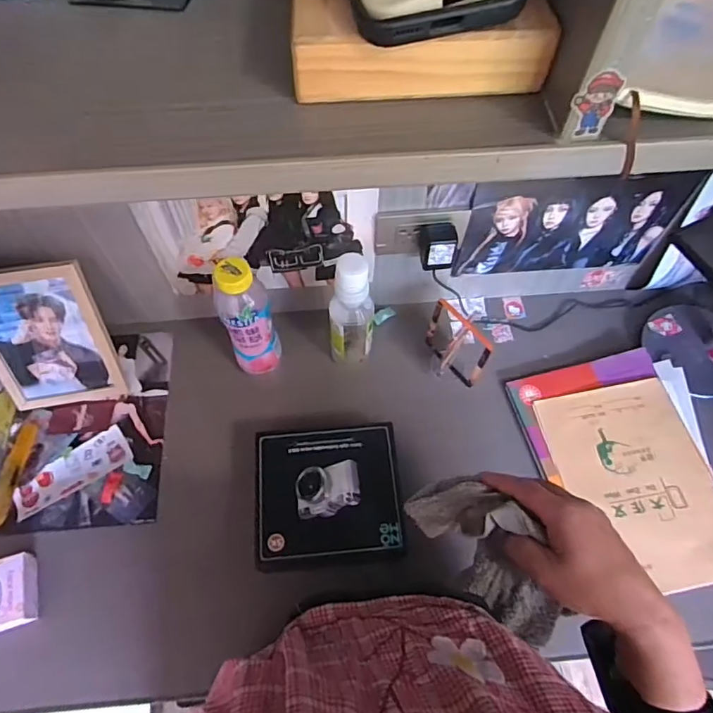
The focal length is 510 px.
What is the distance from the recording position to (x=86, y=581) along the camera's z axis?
621 millimetres

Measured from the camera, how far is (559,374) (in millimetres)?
824

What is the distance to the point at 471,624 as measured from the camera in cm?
34.5

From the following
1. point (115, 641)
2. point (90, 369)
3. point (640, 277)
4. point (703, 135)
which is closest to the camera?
point (703, 135)

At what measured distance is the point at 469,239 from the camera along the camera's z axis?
2.257 ft

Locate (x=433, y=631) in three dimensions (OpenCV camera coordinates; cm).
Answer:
(5.2, 18.3, 34.1)

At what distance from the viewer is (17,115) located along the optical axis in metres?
0.334

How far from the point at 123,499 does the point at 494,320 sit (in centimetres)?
59.4

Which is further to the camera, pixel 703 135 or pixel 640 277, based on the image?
pixel 640 277

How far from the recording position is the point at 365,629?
353mm

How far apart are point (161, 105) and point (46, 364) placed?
470 mm

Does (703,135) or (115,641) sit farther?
(115,641)

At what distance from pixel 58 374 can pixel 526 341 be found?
30.35 inches

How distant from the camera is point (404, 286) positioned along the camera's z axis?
0.774m

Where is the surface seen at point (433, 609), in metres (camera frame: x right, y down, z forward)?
(0.056, 0.183, 0.370)

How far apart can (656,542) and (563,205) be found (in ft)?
1.419

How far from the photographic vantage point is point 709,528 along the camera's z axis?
636 millimetres

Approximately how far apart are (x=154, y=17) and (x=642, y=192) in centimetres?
60.3

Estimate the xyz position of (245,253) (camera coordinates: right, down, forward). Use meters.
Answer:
(-0.144, -0.134, 0.669)

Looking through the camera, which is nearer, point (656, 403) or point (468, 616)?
point (468, 616)

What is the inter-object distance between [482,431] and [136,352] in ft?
1.715

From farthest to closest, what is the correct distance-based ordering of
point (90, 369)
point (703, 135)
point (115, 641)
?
point (90, 369)
point (115, 641)
point (703, 135)

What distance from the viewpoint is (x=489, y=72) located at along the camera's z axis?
0.264 m
